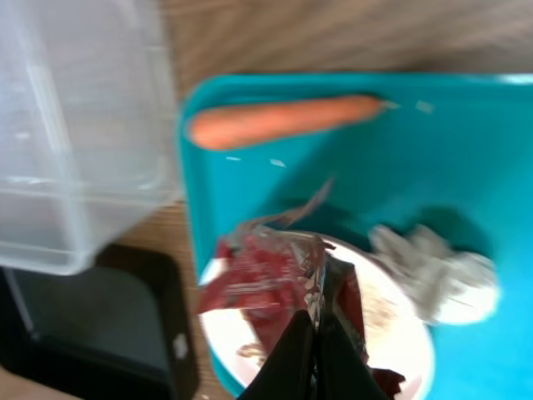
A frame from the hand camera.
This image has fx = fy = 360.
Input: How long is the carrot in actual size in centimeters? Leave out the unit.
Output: 12.5
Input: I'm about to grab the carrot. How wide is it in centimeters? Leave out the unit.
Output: 2.0
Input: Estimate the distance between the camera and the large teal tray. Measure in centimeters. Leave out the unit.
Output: 20.4
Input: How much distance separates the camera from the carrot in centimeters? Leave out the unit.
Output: 23.0
